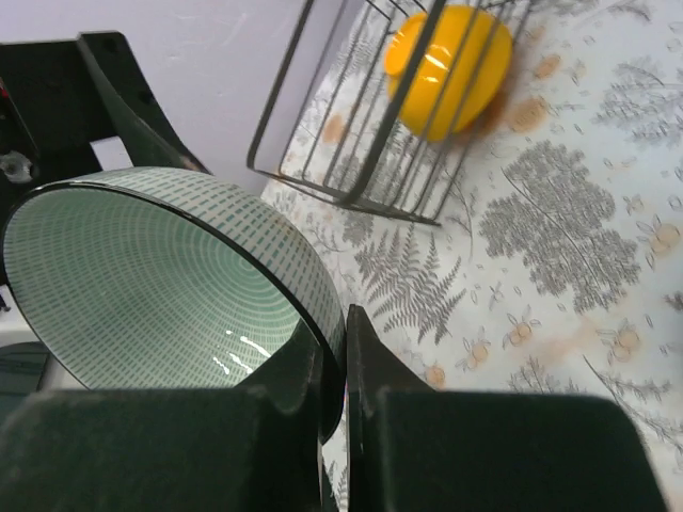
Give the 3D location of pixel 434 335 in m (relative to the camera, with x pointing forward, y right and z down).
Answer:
(0.332, 0.074, 0.059)

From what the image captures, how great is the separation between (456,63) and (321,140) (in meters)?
0.33

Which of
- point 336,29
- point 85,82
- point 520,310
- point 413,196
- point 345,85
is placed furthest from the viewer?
point 336,29

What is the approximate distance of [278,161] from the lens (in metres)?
0.74

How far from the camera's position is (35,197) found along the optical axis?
117 mm

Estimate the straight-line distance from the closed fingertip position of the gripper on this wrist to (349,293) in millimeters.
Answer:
292

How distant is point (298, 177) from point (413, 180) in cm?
26.9

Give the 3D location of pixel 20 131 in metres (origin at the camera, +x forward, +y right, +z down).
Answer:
(0.201, -0.156, -0.063)

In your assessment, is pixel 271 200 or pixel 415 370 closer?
pixel 415 370

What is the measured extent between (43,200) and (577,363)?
0.866 feet

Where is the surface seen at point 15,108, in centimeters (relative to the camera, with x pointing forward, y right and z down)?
(19.3, -15.2, -7.1)

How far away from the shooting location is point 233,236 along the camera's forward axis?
0.318 ft

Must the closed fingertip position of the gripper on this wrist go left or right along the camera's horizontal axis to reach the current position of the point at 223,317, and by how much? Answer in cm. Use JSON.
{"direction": "left", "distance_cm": 4.7}

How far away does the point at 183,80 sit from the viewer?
24.81 inches

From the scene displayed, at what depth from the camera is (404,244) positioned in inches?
15.37

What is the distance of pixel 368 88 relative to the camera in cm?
53.2

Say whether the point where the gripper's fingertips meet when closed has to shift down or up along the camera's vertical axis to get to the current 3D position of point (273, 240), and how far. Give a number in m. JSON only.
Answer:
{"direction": "up", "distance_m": 0.024}

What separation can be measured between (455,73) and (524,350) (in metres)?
0.20

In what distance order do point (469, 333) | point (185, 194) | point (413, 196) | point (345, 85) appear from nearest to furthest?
point (185, 194)
point (469, 333)
point (413, 196)
point (345, 85)

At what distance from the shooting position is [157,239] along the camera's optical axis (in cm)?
15.1

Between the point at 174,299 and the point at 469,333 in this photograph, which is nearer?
the point at 174,299

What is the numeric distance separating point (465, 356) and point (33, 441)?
0.981 feet

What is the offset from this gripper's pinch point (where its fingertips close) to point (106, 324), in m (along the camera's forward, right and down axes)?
(0.007, -0.087, 0.005)

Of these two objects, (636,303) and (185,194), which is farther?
(636,303)

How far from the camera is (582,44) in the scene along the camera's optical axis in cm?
29.4

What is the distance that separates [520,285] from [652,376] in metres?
0.09

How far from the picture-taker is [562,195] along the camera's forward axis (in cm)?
27.6
